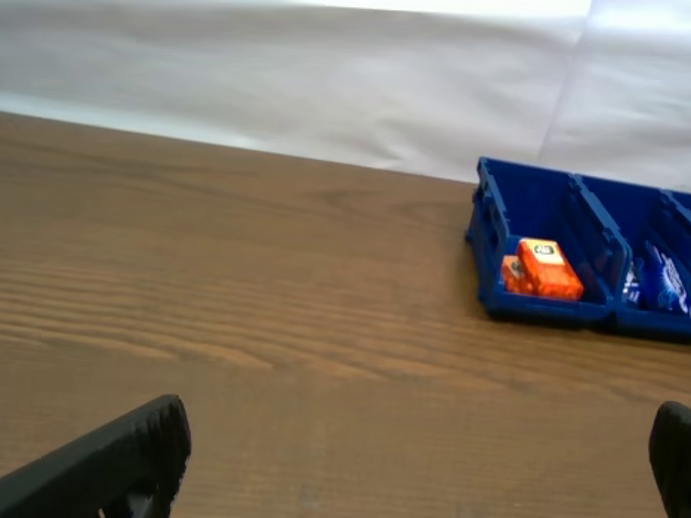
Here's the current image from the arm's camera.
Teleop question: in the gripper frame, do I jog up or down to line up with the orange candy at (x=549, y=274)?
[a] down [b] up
a
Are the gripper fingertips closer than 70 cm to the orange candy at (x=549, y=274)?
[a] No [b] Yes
b
